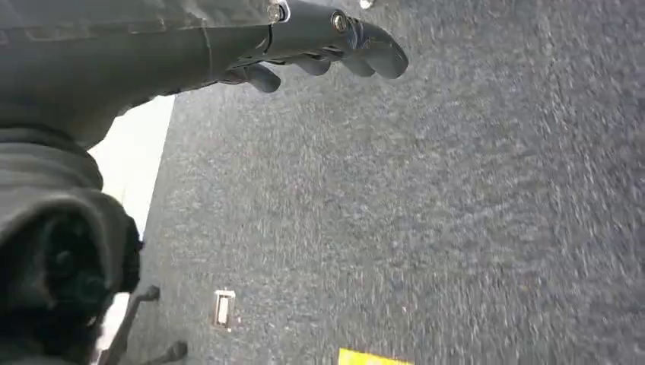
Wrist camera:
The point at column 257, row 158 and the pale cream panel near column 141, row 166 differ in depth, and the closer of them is the point at column 257, row 158.
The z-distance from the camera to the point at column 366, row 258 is 0.729 m.
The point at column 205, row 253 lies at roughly 1.241 m from the camera.
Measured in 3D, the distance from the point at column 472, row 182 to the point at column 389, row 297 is 0.286 m.
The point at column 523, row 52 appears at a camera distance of 0.595 m.
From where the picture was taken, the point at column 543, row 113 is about 0.547 m away.
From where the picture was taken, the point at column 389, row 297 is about 0.670 m away.
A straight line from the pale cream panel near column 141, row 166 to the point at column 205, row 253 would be 0.868 m long.
